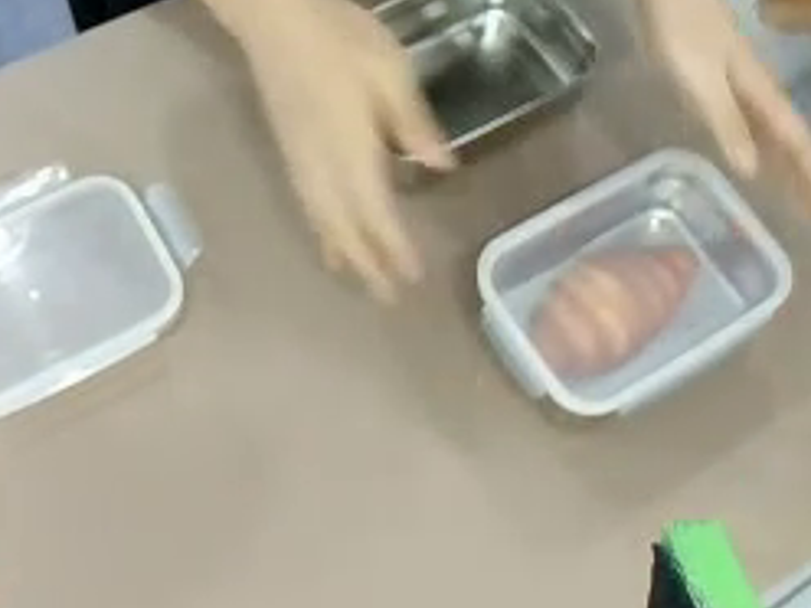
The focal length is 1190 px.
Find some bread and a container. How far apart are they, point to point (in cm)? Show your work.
Bread: pixel (600, 315), depth ~ 74.1 cm
Container: pixel (665, 201), depth ~ 80.0 cm
Gap across the image ~ 9.7 cm
Depth gap = 80.0 - 74.1 = 5.9 cm
Straight-line distance = sqrt(gap across the image**2 + depth gap**2) = sqrt(9.7**2 + 5.9**2) = 11.4 cm
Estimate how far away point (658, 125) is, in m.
0.86
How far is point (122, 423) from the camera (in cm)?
74.7
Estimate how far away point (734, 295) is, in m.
0.78
